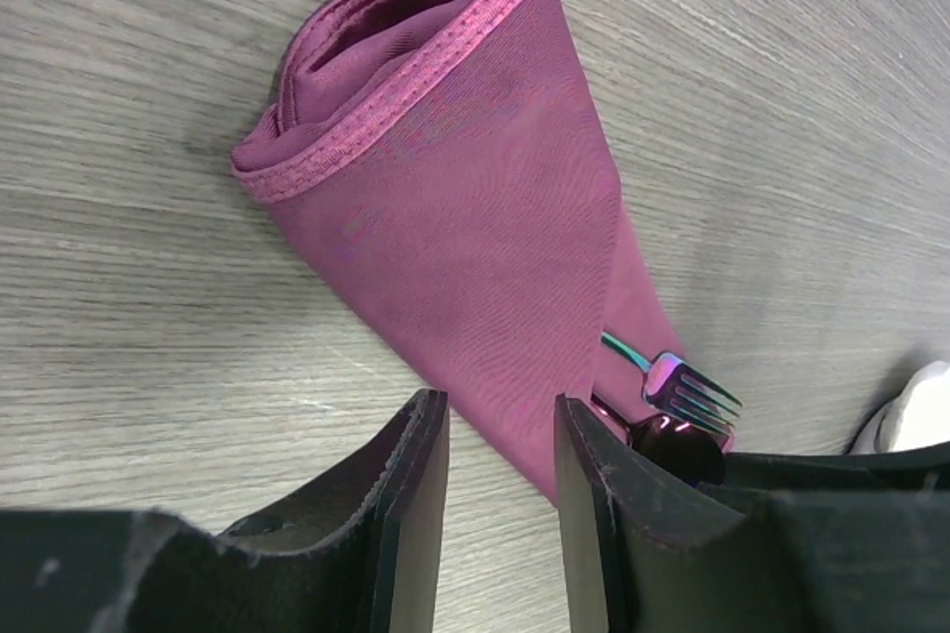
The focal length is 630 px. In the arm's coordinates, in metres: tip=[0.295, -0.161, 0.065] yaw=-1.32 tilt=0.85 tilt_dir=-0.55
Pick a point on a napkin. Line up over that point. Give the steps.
Napkin: pixel (427, 159)
Spot straight below the gripper: (409, 358)
Error right in the picture ≈ -0.001 m
Error up in the picture ≈ 0.056 m
Picture right, in the arm's axes = (cos(yaw), sin(yaw)) = (cos(-1.32), sin(-1.32)) = (0.248, -0.969)
Picture up, in the arm's axes = (-sin(yaw), cos(yaw)) = (0.969, 0.248)
Move = error right × picture right + error up × picture up = -0.001 × (0.248, -0.969) + 0.056 × (0.969, 0.248) = (0.054, 0.015) m
Goal = tip + move = (0.295, -0.161) + (0.054, 0.015) = (0.349, -0.146) m
Distance to move = √(0.054² + 0.015²) = 0.056 m
Lined up before moving (within 0.02 m)? 0.056 ≥ 0.02, so no
